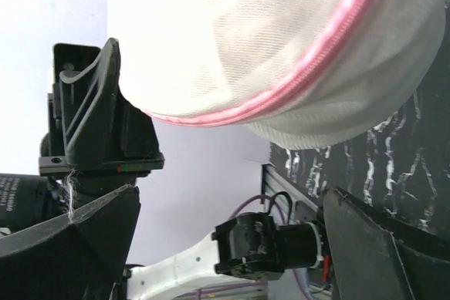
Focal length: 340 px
1. Which lateral direction in the image, right or left, should the laundry bag at column 288, row 51 be shifted to align with the gripper?
left
2. Would a rightward motion of the gripper carry it away from the pink zipper at column 290, row 89?
No
